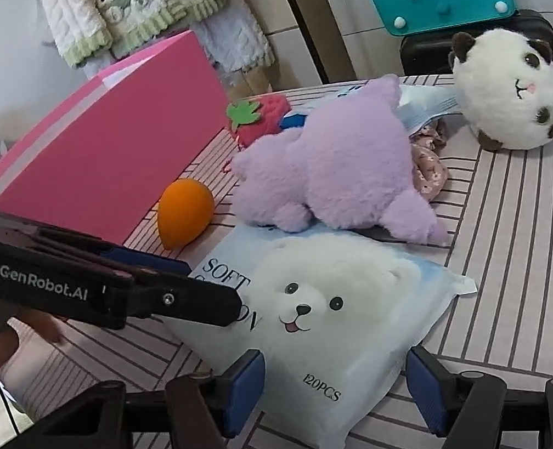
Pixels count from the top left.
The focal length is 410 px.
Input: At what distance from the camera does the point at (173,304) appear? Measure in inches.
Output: 6
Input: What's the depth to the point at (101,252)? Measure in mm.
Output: 204
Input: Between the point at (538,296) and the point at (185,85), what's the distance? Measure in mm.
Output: 340
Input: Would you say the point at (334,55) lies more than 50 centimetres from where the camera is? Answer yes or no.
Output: yes
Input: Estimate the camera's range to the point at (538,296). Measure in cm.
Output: 14
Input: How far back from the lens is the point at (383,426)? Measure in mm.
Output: 133
